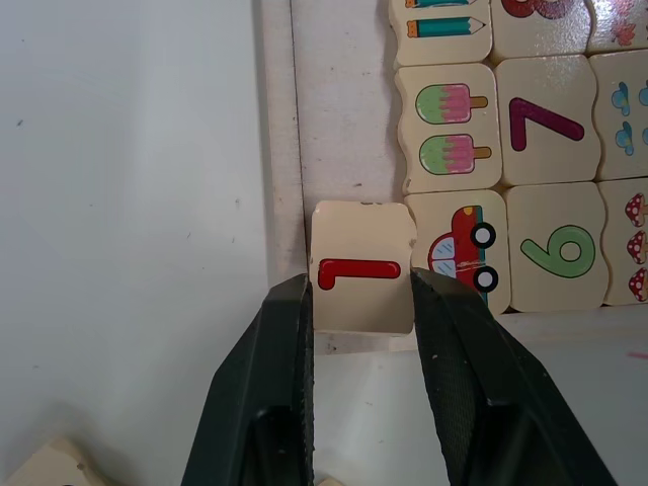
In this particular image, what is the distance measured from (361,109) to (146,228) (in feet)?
0.24

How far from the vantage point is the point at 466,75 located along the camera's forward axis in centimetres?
11.1

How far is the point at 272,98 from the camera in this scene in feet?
0.38

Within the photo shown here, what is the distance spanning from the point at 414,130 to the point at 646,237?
2.94 inches

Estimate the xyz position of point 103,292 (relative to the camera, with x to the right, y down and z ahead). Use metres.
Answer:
(-0.065, 0.015, 0.117)

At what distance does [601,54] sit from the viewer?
0.11 m

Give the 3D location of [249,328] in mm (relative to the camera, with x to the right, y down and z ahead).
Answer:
(-14, 16, 76)

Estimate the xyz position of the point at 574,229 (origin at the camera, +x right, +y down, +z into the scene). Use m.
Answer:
(0.072, -0.004, 0.113)

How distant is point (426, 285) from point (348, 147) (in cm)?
4.8

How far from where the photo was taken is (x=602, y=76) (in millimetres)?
112

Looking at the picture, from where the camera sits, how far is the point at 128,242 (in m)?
0.12

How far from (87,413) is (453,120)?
13.7 centimetres

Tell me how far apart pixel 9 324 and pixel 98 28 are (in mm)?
91

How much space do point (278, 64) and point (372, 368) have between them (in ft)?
0.30

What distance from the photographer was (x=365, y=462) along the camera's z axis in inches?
4.70

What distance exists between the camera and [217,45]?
11.6cm

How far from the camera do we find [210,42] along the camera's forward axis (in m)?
0.12

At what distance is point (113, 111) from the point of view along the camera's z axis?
11.6cm
